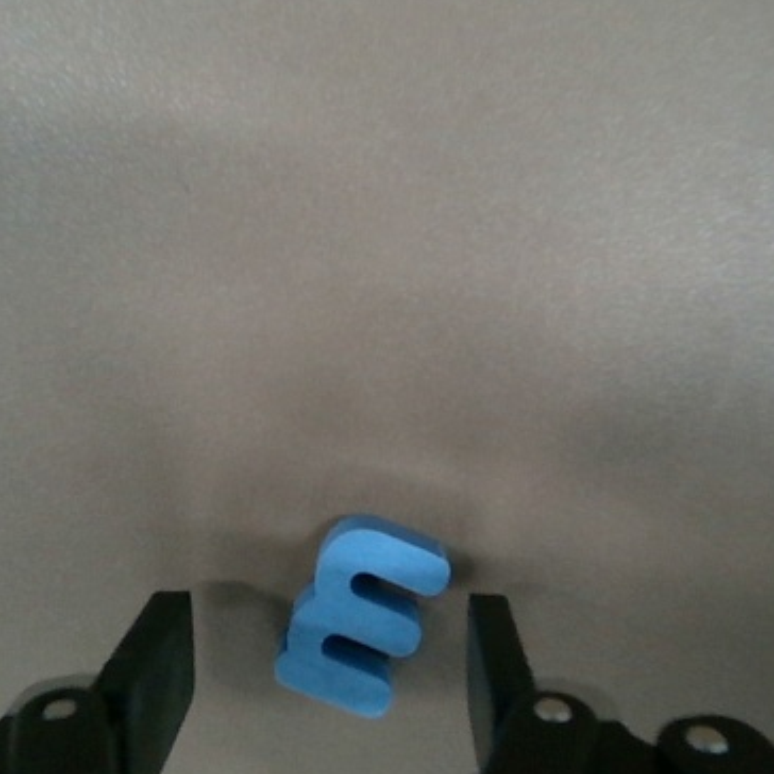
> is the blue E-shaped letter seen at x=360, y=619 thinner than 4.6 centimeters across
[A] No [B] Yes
B
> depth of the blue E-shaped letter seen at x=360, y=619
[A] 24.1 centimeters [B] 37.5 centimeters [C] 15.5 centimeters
C
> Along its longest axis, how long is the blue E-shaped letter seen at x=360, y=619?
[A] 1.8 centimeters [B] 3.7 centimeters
B
